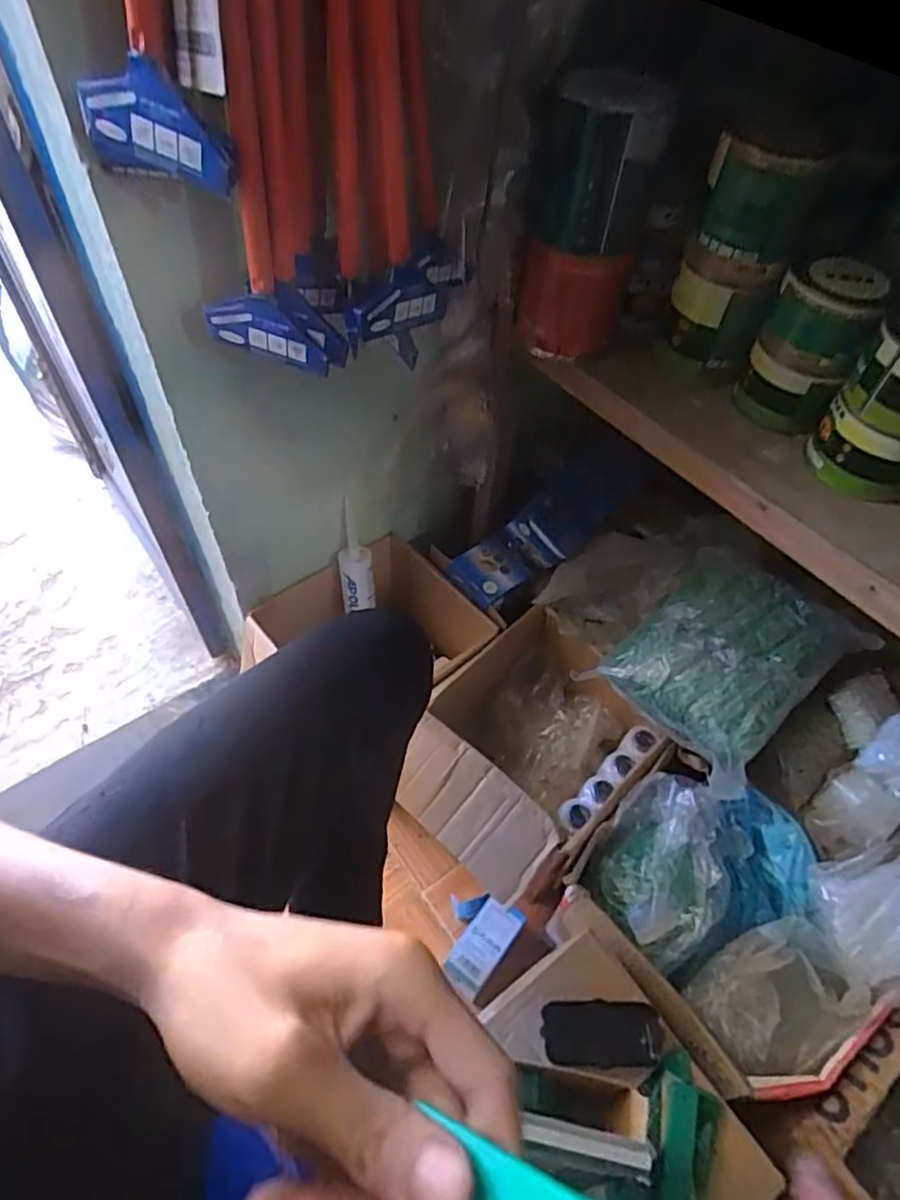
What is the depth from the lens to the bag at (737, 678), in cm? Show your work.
Edges: (872, 634), (717, 795)
Physical size across the line of sight ~ 27.3 cm
Size in pixels = sqrt((872 - 717)**2 + (795 - 634)**2) = 223 px
Focal length ~ 650 px
Distance from the camera = focal length * physical size / size in pixels = 650 * 27.3 / 223 = 79.6 cm
